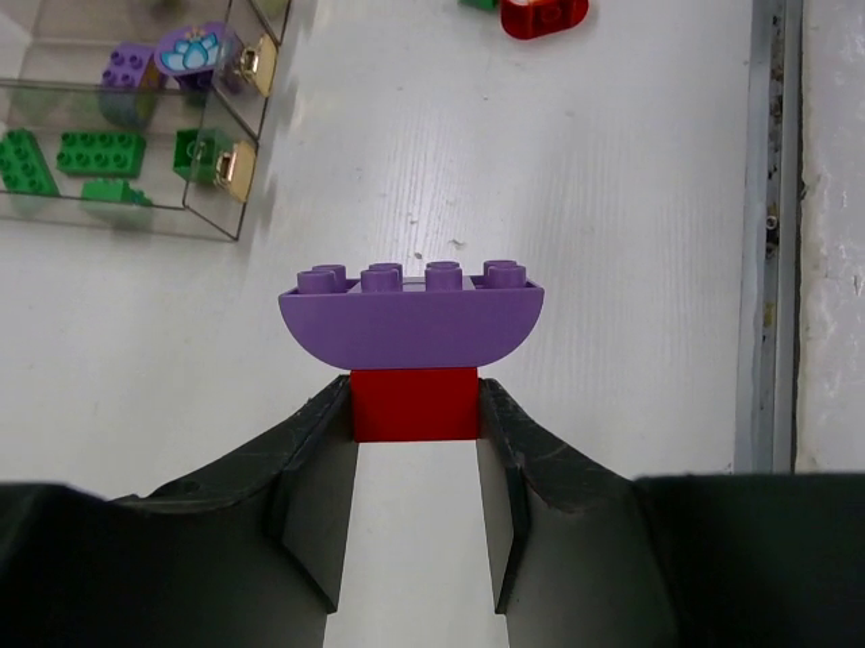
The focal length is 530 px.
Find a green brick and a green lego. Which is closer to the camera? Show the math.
Green brick: pixel (199, 149), depth ≈ 32.4 cm
Green lego: pixel (103, 154), depth ≈ 39.0 cm
Compare the depths: 32.4 < 39.0
Closer to the camera: green brick
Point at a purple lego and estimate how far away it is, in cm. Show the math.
Position in the image: (442, 317)
Opposite edges: (284, 319), (540, 312)
Size in pixels = √((540 - 284)² + (319 - 312)²) = 256 px
Actual size ≈ 6.2 cm
Depth = focal length · actual size / size in pixels = 530 · 6.2 / 256 = 12.8 cm
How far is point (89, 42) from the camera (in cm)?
42.8
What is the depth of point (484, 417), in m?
0.12
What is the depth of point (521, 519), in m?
0.07
